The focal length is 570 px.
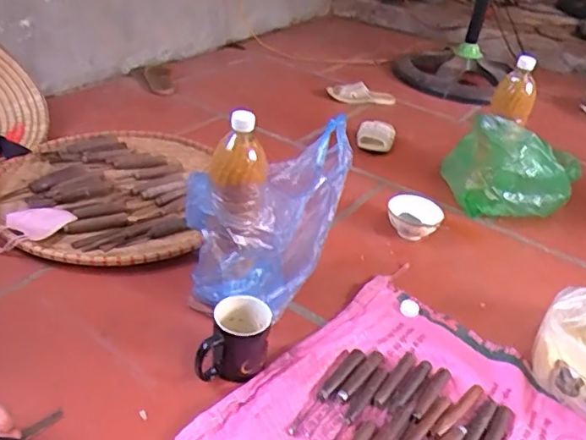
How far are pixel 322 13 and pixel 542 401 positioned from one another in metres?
2.132

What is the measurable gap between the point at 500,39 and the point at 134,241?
5.896 feet

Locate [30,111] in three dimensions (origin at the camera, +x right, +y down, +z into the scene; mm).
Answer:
(-581, -241, 1235)

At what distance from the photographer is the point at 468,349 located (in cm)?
91.5

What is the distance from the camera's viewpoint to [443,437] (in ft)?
2.518

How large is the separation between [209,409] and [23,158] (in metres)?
0.699

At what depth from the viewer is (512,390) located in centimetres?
86.1

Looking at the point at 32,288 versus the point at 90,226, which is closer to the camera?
the point at 32,288

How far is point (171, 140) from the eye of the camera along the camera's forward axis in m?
1.332

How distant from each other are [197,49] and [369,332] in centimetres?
143.4

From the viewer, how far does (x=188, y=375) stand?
0.790 meters

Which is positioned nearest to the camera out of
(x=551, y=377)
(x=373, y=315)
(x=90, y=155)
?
(x=551, y=377)

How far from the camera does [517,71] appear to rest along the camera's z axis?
4.026 ft

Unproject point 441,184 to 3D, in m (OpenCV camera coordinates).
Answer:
(0.379, -0.092, 1.469)

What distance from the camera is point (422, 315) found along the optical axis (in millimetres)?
968

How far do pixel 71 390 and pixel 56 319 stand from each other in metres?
0.128

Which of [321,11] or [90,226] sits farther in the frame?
[321,11]

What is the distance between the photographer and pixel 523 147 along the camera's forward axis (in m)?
1.235

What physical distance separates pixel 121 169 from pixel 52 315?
429mm

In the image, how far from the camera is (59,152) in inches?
46.28

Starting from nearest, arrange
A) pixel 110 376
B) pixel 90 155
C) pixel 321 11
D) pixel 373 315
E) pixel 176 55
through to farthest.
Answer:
1. pixel 110 376
2. pixel 373 315
3. pixel 90 155
4. pixel 176 55
5. pixel 321 11

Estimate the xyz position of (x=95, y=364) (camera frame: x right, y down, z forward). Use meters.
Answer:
(-0.277, 0.202, 0.787)

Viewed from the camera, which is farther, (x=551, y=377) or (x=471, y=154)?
(x=471, y=154)
